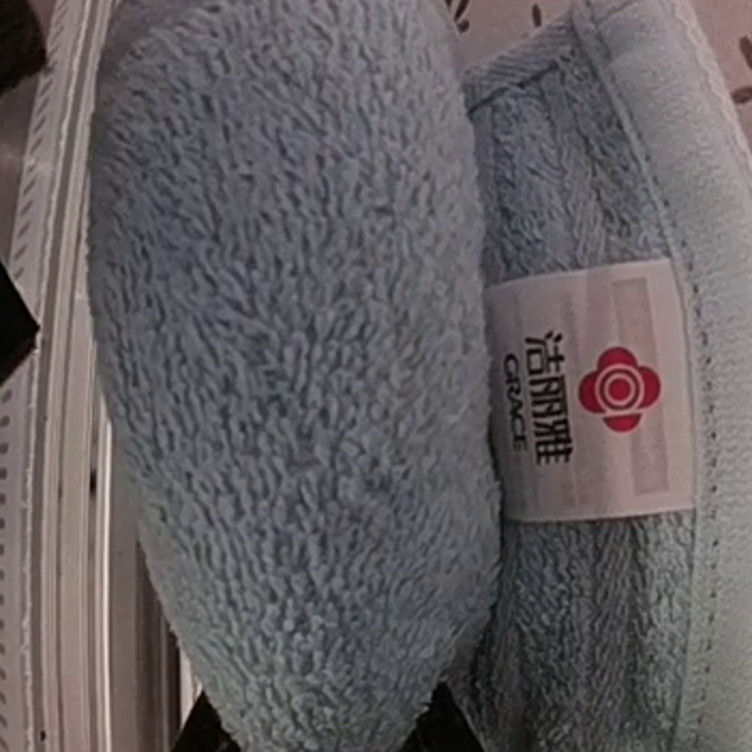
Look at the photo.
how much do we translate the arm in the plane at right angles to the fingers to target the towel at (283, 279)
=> 0.5 centimeters left, then 6.1 centimeters up
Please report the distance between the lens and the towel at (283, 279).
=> About 7.2 centimeters
